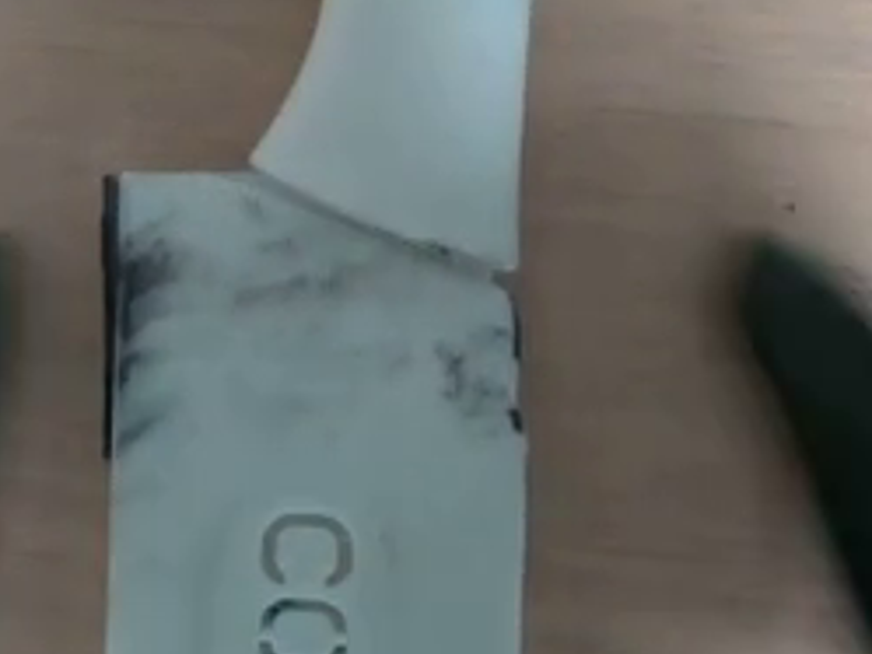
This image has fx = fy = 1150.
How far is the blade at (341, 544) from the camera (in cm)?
12.2
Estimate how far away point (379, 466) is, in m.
0.12
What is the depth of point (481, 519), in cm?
12.1
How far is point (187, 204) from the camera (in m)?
0.12
